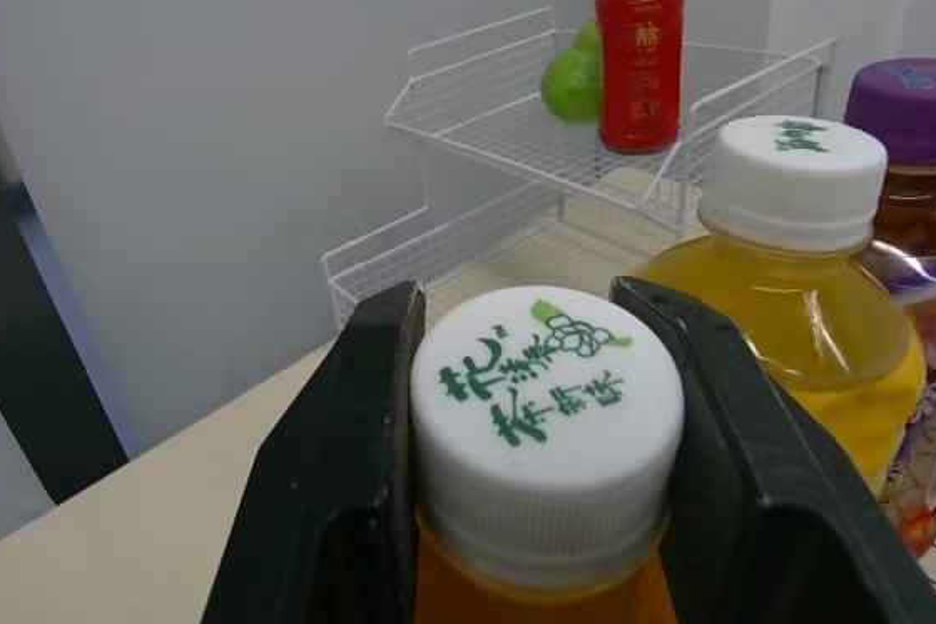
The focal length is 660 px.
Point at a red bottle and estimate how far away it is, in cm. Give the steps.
Pixel: (642, 46)
Endpoints: (600, 42), (682, 42)
Size in pixels = 682 − 600 = 82 px
Physical size ≈ 4.7 cm
Depth = focal length × physical size ÷ size in pixels = 660 × 4.7 ÷ 82 = 37.8 cm
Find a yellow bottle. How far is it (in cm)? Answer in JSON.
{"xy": [794, 337], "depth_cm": 11.0}
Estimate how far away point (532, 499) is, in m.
0.063
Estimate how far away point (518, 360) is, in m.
0.075
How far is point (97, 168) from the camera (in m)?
0.537
